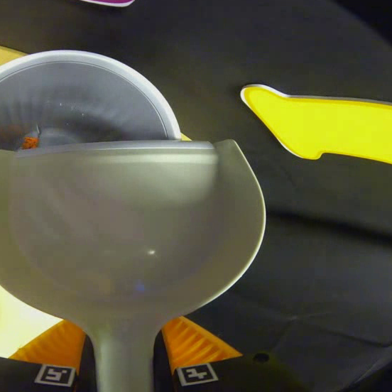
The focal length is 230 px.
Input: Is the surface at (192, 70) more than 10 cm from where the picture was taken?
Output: yes
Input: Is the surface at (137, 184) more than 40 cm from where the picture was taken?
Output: no
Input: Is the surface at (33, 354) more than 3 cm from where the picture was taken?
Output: yes
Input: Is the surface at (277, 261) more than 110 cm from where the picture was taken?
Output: no
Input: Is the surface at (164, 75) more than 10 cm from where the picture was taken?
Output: yes
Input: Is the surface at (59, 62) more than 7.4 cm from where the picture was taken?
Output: yes
